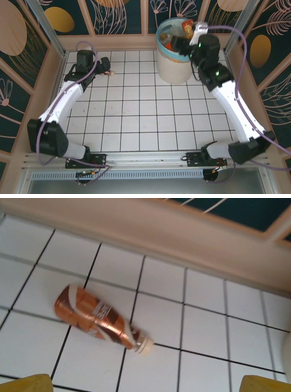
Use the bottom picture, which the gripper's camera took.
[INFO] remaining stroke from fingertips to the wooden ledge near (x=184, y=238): 39.2 centimetres
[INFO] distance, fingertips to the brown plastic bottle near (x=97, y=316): 21.0 centimetres
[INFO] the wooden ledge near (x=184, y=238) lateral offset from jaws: right by 8.6 centimetres
